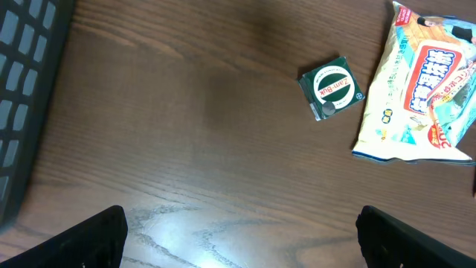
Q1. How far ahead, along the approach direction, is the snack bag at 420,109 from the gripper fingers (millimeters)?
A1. Approximately 209 mm.

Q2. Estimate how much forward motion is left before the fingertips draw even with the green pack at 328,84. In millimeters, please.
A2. 231 mm forward.

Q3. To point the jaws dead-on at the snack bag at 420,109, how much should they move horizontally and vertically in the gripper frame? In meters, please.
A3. It's 0.22 m right and 0.03 m down in the gripper's frame.

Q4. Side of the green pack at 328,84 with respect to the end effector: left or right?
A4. For the green pack at 328,84, it's right.

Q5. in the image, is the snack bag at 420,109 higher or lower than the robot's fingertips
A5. The snack bag at 420,109 is higher in the image.

